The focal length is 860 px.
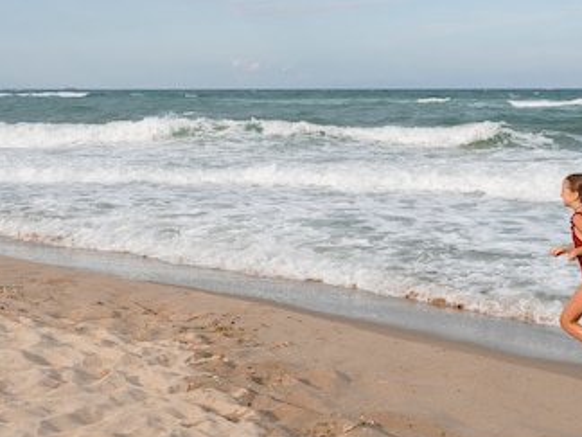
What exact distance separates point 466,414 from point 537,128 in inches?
1003

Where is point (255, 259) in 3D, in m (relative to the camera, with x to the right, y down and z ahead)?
(-0.40, 0.46, 9.79)

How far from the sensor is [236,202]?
13.7 m

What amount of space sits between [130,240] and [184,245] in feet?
2.90

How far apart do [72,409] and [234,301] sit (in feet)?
10.2

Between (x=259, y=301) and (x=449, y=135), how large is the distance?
746 inches

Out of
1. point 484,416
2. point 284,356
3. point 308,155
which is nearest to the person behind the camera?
point 484,416

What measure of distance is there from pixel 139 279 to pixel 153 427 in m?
4.69

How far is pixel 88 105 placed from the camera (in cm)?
4171

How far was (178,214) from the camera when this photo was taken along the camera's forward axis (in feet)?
40.8

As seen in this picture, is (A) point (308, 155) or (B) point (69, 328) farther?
(A) point (308, 155)

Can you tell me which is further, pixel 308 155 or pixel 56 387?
pixel 308 155

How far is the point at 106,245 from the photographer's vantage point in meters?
11.0

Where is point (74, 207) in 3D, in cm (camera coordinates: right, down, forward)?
(-335, -17, 1336)

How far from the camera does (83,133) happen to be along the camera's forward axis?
2780cm

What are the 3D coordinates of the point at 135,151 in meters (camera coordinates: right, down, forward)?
(-4.01, -1.72, 22.26)

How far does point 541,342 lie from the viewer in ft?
22.9

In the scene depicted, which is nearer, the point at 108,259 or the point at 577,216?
the point at 577,216

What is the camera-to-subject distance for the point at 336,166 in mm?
18078

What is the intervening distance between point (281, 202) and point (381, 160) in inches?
249

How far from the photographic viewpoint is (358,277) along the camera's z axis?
8972mm

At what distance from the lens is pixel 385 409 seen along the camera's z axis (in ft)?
16.2

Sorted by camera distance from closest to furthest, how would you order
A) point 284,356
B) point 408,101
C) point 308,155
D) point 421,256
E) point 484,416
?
point 484,416 < point 284,356 < point 421,256 < point 308,155 < point 408,101
